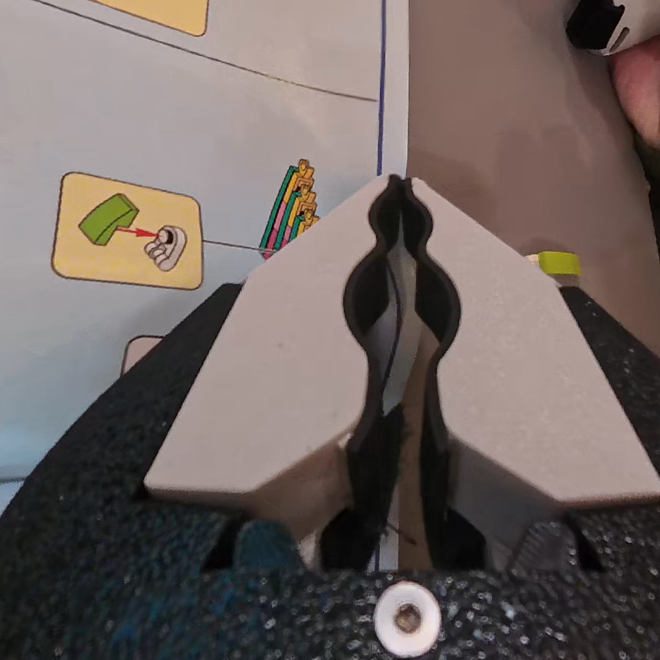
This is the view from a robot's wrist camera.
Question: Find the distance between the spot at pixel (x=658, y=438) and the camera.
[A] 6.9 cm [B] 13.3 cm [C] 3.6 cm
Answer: [A]

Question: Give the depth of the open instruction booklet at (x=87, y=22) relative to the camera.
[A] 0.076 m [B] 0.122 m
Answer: [B]

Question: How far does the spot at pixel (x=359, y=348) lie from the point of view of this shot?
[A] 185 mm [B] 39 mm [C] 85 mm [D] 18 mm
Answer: [C]

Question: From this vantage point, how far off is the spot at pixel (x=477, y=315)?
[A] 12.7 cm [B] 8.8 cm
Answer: [B]

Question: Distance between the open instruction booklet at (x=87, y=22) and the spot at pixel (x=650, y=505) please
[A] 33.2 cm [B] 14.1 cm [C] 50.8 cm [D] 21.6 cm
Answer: [B]

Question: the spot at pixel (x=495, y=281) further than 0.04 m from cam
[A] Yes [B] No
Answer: [A]

